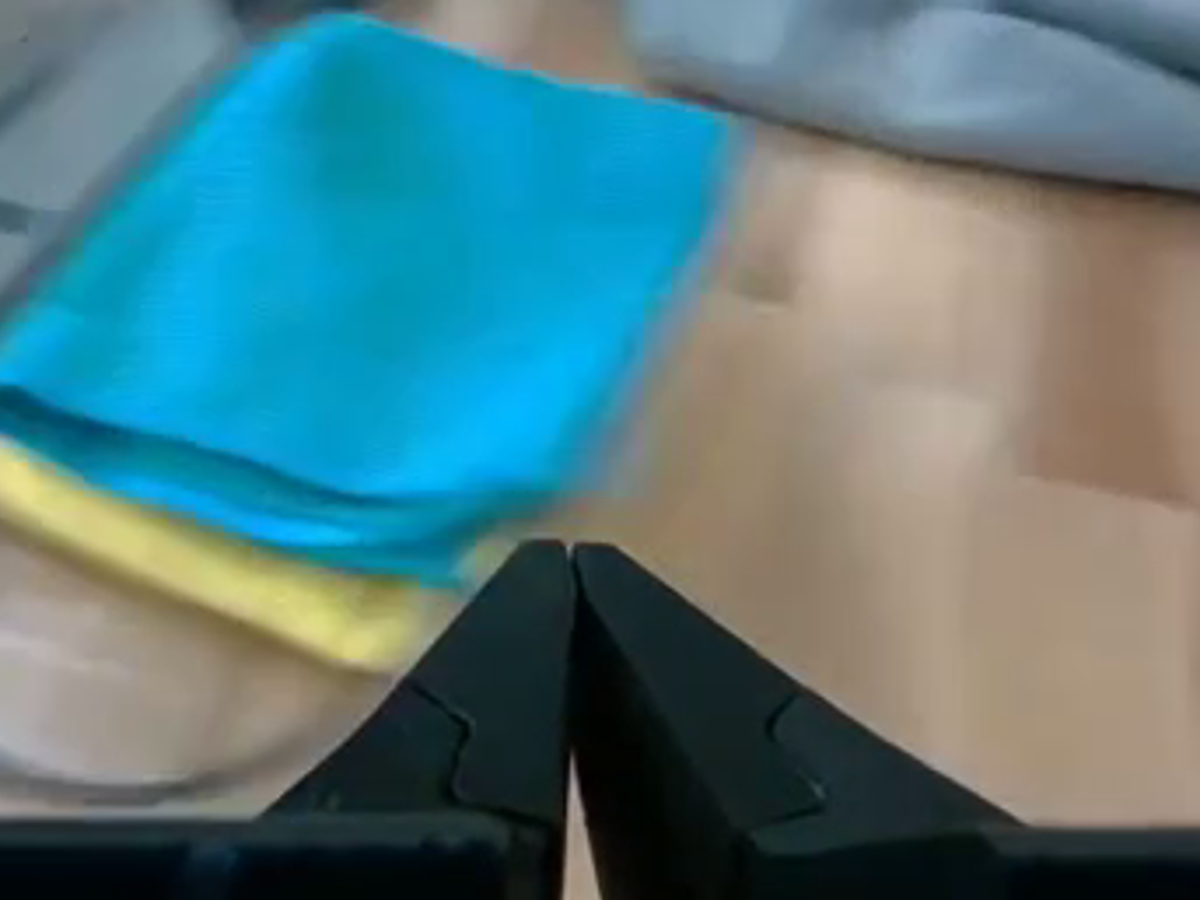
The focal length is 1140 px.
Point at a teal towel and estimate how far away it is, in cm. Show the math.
Location: (323, 351)
Endpoints: (117, 200), (626, 377)
Size in the image = sqrt((626 - 117)^2 + (377 - 200)^2) = 539 px
Real size ≈ 12.6 cm
Depth = focal length * real size / size in the image = 1140 * 12.6 / 539 = 26.6 cm
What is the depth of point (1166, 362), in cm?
28.0
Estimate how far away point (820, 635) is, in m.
0.230
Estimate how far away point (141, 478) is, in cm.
23.3
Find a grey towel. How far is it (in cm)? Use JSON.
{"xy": [953, 43], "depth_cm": 35.8}
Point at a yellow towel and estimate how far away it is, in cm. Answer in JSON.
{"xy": [355, 618], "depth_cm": 23.1}
